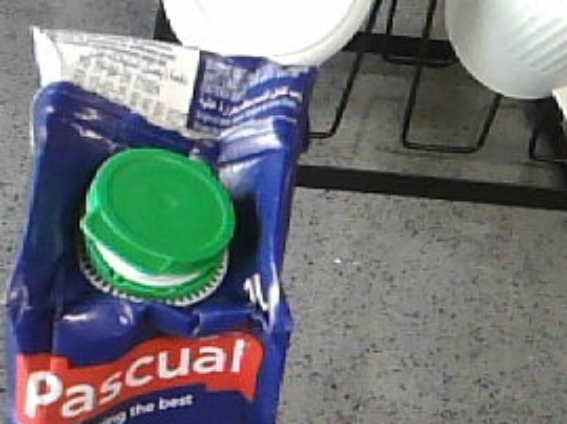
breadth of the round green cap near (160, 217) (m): 0.029
